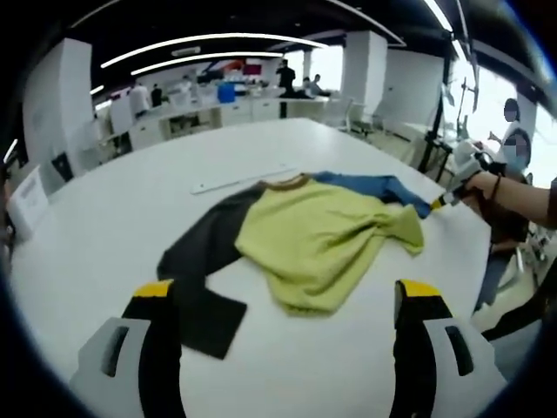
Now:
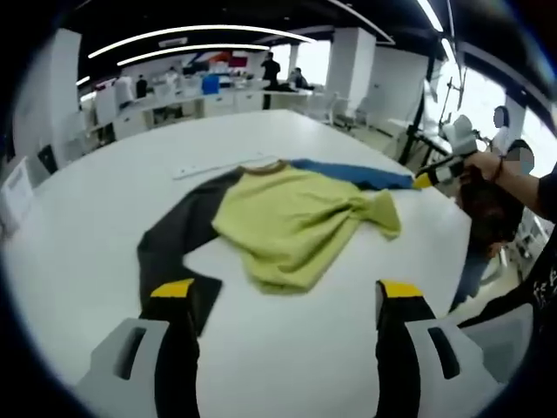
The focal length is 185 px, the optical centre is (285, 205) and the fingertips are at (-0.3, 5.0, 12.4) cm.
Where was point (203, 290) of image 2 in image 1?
[227, 313]
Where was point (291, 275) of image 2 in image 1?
[317, 298]
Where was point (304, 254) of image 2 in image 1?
[329, 276]
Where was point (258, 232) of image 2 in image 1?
[283, 252]
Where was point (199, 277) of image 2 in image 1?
[224, 300]
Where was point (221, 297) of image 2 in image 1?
[246, 320]
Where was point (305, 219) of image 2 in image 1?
[330, 238]
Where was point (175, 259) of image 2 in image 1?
[197, 281]
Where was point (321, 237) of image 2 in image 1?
[347, 257]
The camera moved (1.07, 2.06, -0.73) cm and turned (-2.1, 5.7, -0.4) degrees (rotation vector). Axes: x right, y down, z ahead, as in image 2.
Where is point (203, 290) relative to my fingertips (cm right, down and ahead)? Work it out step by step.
Match in image 1: (227, 313)
Lens distortion: too large to triangulate
Depth by eye ≈ 20.4 cm
Right of the camera ≈ -10.6 cm
Down from the camera ≈ 10.9 cm
Offset = (right, down, depth) - fingertips = (-10.6, 10.9, 20.4) - (-0.3, 5.0, 12.4) = (-10.3, 5.9, 8.0) cm
Is that point where the fingertips would close? no
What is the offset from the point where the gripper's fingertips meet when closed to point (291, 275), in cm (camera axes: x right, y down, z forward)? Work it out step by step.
Match in image 1: (317, 298)
Lens distortion: too large to triangulate
Depth by eye ≈ 23.4 cm
Right of the camera ≈ 0.8 cm
Down from the camera ≈ 9.3 cm
Offset = (right, down, depth) - fingertips = (0.8, 9.3, 23.4) - (-0.3, 5.0, 12.4) = (1.1, 4.3, 11.0) cm
Is that point where the fingertips would close? no
